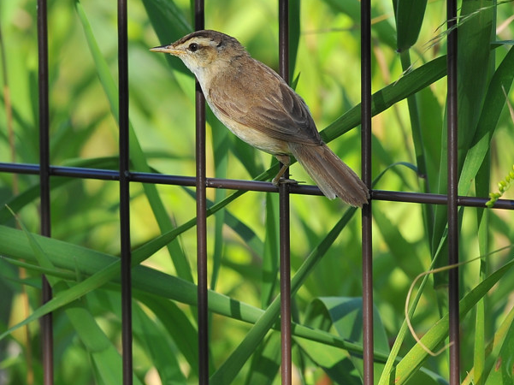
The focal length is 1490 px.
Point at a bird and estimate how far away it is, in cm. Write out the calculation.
Position in the image: (264, 110)
Opposite edges: (183, 37), (363, 204)
Apparent span = √((363 - 183)² + (204 - 37)²) = 246 px
Actual span ≈ 12.7 cm
Depth = focal length · actual span / apparent span = 1490 · 12.7 / 246 = 76.9 cm
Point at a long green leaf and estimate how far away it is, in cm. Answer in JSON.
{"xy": [133, 139], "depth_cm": 77.9}
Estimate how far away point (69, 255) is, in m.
0.73
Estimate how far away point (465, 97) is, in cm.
69.2
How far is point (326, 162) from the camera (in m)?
0.73
